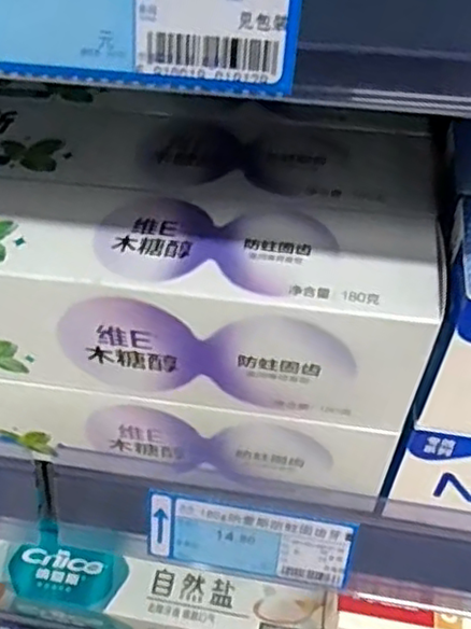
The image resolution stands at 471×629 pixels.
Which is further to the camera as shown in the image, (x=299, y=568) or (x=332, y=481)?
(x=299, y=568)

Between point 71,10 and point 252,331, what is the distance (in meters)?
0.10

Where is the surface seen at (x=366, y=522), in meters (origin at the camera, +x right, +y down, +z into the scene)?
(0.051, 0.081, 0.271)

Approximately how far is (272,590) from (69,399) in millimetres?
239

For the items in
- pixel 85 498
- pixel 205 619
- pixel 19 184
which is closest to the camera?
pixel 19 184

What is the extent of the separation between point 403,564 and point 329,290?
146mm

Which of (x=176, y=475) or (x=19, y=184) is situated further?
(x=176, y=475)

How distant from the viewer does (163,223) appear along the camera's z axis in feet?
0.69

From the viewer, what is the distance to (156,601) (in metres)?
0.41

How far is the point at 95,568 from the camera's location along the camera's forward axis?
16.81 inches

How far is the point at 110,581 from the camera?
1.387 ft

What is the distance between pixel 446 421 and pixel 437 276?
51 millimetres

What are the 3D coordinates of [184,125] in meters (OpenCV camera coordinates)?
(-0.018, -0.067, 0.247)

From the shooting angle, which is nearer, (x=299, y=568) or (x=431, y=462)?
(x=431, y=462)

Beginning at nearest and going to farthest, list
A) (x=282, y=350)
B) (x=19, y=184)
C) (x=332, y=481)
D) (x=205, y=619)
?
(x=282, y=350) < (x=19, y=184) < (x=332, y=481) < (x=205, y=619)

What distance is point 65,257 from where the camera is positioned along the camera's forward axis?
0.658 feet

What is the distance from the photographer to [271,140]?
0.790 ft

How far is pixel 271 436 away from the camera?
0.794 feet

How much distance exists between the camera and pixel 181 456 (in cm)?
26.0

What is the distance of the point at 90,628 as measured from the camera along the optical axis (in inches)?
17.30

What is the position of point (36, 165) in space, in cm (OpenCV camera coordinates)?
(-6.7, -5.0, 23.1)

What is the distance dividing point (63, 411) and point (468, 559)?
16.9 cm

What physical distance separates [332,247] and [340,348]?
0.097ft
